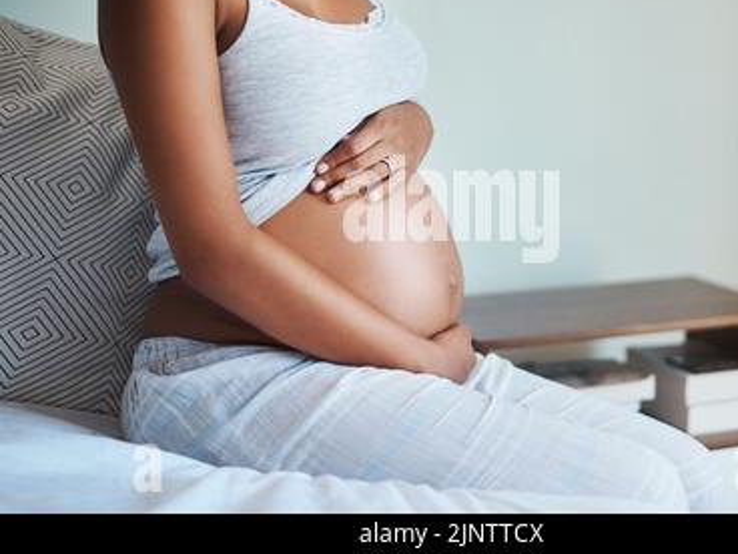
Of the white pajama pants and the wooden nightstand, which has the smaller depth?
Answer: white pajama pants
